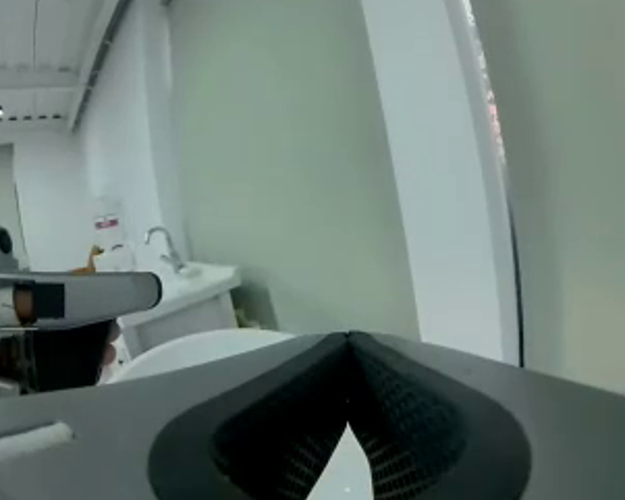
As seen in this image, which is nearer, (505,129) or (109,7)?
(505,129)

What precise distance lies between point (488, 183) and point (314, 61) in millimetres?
741

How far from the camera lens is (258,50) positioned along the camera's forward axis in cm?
114.3

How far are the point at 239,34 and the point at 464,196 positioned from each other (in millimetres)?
1244

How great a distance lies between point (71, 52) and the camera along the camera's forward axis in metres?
2.532

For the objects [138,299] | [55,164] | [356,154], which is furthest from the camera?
[55,164]

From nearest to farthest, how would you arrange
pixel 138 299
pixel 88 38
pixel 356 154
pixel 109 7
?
pixel 138 299, pixel 356 154, pixel 109 7, pixel 88 38

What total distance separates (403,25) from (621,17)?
51.7 centimetres

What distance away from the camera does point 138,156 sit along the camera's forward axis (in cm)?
200.5

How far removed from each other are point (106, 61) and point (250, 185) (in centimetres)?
251.5

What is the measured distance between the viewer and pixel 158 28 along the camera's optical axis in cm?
171.1

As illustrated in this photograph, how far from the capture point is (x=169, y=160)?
1867 millimetres

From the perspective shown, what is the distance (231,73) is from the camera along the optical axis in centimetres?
130.4

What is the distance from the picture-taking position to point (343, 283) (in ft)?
3.741

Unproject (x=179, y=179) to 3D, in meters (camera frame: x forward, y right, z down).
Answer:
(1.915, -0.856, -0.422)

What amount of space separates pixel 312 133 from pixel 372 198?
1.077 feet

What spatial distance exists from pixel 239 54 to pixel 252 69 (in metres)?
0.133

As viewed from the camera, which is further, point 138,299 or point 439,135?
point 439,135

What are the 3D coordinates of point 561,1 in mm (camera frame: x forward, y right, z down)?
(435, 572, -544)

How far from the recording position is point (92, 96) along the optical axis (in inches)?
125.33

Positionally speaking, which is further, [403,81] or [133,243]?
[133,243]

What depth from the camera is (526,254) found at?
0.699 meters

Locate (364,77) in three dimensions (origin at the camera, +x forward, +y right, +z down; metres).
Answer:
(0.847, 0.153, -0.521)
